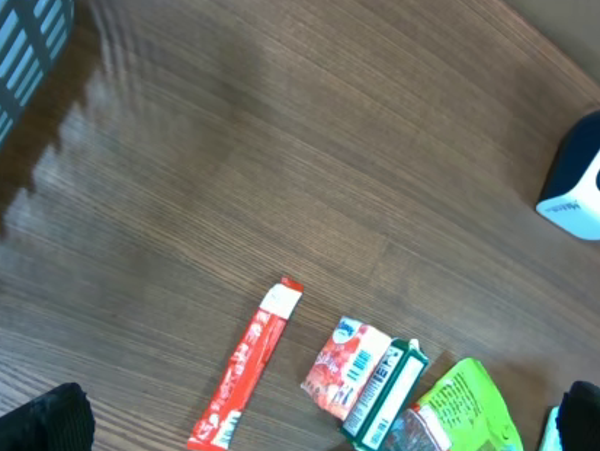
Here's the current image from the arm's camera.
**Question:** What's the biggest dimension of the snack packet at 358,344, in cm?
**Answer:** I'd say 7.2 cm.

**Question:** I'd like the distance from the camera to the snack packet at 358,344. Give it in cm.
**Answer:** The snack packet at 358,344 sits about 37.2 cm away.

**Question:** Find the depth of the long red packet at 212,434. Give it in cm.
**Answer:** I'd say 37.3 cm.

